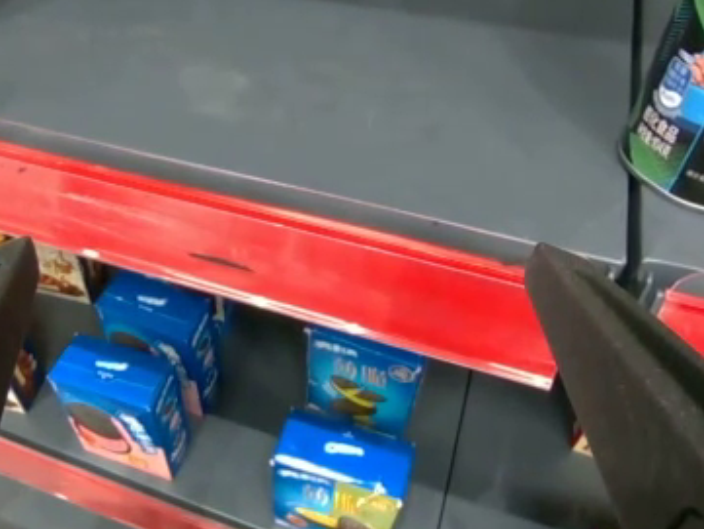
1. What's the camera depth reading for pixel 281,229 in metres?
about 0.235 metres
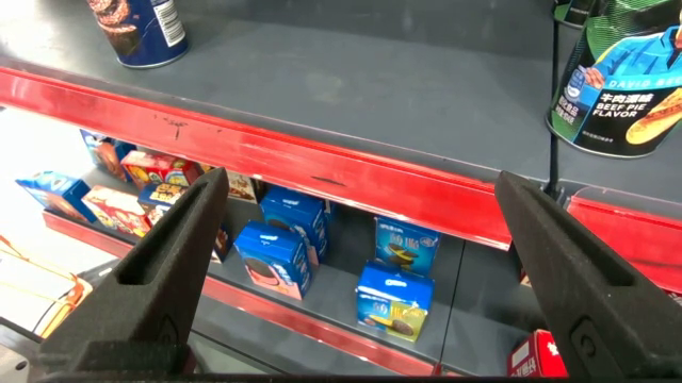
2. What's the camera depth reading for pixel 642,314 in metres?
about 0.069 metres
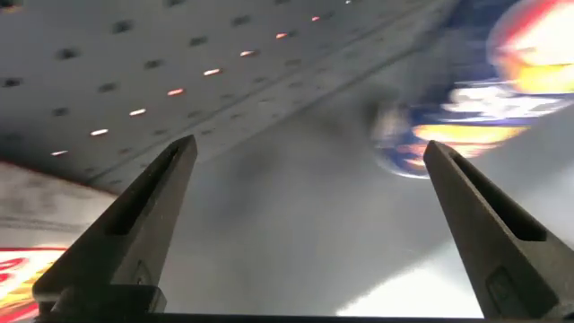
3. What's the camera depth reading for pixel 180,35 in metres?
about 0.132 metres
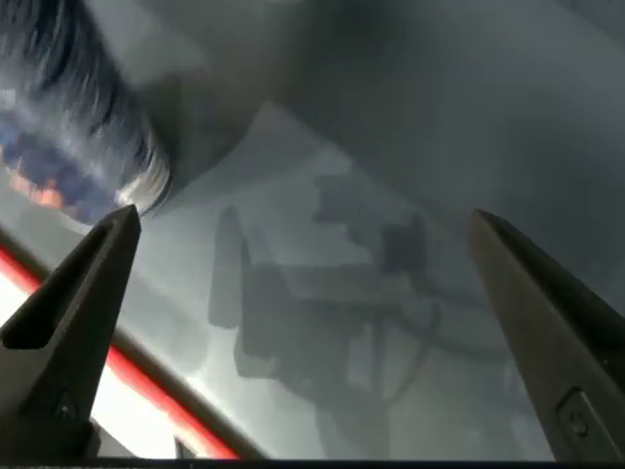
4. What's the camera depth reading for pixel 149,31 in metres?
about 0.250 metres
